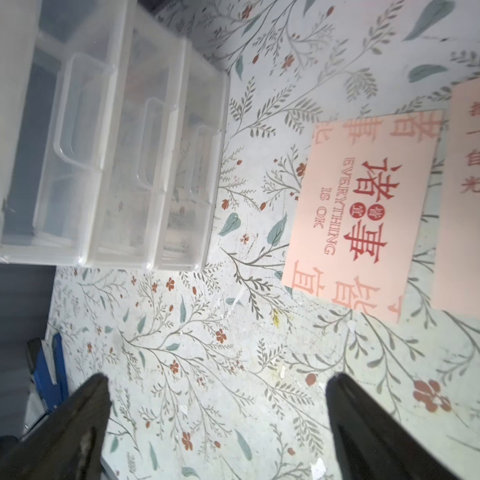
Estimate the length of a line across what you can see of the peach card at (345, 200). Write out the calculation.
Real size ~ 9.2 cm
Edge pixels: (301, 190), (419, 217)
Size in pixels = sqrt((419 - 301)**2 + (217 - 190)**2) = 121 px
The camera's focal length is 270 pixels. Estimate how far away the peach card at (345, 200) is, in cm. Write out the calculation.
Distance from the camera = focal length * real size / size in pixels = 270 * 9.2 / 121 = 20.5 cm
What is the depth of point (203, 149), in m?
0.33
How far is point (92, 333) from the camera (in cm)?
49.4
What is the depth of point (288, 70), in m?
0.28
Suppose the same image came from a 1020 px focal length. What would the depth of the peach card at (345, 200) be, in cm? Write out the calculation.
Distance from the camera = focal length * real size / size in pixels = 1020 * 9.2 / 121 = 77.6 cm
